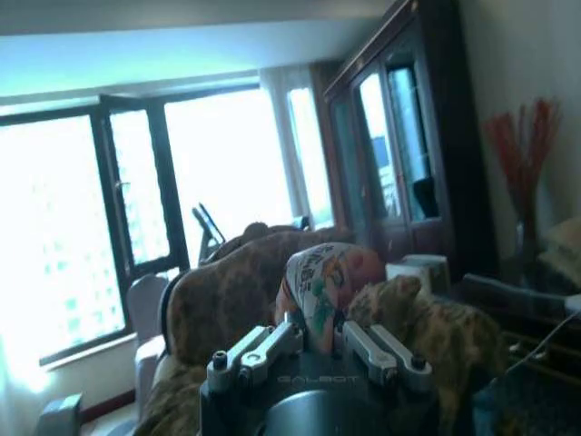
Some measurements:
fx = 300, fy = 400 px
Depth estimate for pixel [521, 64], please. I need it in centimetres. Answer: Estimated at 191.0cm.
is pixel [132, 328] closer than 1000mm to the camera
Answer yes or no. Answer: no
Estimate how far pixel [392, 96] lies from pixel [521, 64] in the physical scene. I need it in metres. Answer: roughly 0.871m
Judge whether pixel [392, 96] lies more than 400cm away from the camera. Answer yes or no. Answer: no
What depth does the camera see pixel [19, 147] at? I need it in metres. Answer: The camera is 3.164m from pixel [19, 147].
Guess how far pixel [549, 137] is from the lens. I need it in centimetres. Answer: Pixel [549, 137] sits about 175.7cm away.
